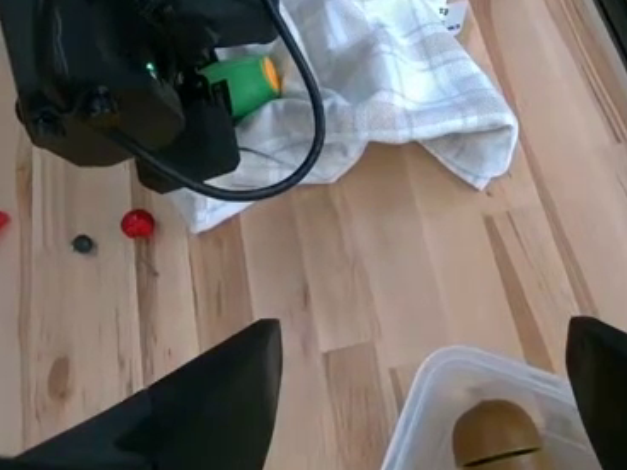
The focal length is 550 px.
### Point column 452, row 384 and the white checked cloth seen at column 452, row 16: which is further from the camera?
Probably the white checked cloth seen at column 452, row 16.

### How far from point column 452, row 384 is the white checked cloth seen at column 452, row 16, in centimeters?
Estimated: 30.0 centimeters.

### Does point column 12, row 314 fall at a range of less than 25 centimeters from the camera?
No.

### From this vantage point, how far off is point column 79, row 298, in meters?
Looks like 0.451 meters.

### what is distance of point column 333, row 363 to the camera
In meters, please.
0.385 meters, roughly.

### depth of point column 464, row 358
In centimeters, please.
29.4 centimeters or so.

